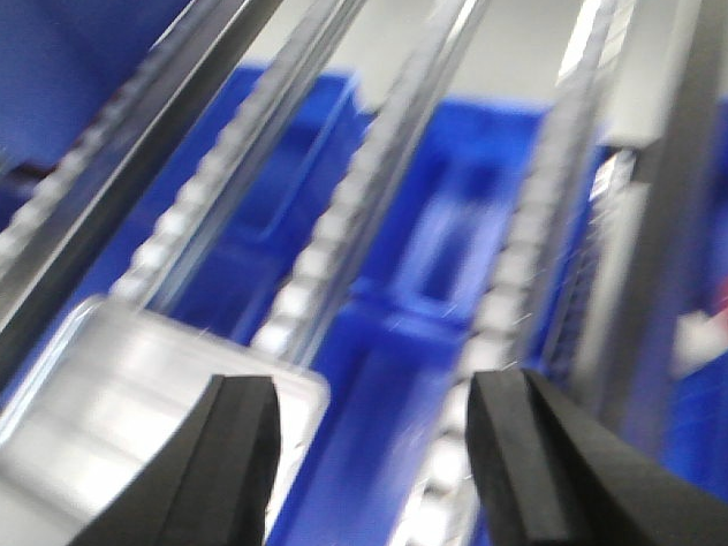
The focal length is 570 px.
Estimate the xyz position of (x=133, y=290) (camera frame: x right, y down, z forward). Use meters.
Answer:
(-0.200, 0.015, 0.494)

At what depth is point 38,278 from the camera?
0.494 meters

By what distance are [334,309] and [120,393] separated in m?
0.174

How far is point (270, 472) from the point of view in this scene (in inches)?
4.51

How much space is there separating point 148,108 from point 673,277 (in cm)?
50.9

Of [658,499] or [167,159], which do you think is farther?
[167,159]

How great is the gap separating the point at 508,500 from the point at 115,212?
533mm

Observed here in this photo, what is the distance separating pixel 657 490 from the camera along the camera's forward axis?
76 mm

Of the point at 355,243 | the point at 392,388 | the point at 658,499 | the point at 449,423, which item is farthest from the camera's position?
the point at 392,388

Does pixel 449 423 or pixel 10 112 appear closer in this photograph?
pixel 449 423

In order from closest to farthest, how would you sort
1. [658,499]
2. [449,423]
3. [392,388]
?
[658,499]
[449,423]
[392,388]

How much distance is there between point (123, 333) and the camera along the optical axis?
45.1cm

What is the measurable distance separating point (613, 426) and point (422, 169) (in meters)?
0.695

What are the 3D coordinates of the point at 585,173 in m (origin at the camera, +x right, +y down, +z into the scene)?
(0.189, -0.085, 0.484)

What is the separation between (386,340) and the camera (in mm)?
868

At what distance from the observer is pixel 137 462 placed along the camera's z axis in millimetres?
396

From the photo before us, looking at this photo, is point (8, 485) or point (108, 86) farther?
point (108, 86)

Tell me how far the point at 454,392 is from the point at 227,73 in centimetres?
47.2

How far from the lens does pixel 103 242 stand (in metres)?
0.535

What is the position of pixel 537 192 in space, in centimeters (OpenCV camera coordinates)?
(14.2, -6.6, 46.7)

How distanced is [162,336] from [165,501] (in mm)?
378

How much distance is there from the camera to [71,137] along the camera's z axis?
594 mm

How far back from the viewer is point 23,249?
518 millimetres
